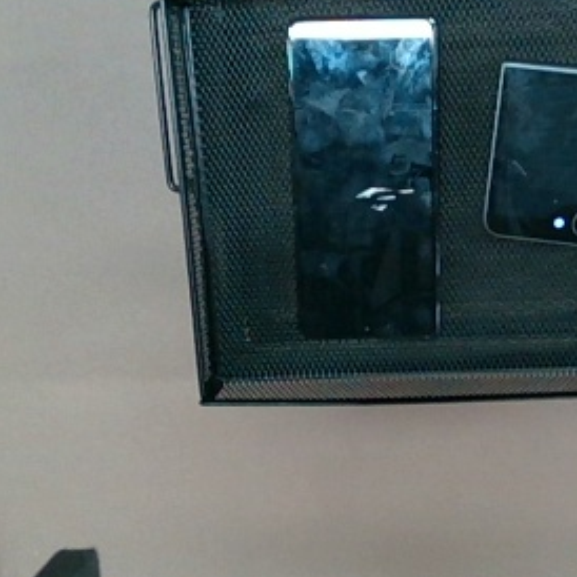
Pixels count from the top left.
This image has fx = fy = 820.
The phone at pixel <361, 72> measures 6.9cm across.
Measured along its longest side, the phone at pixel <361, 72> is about 15.4cm.
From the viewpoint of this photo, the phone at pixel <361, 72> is 38.5cm away.
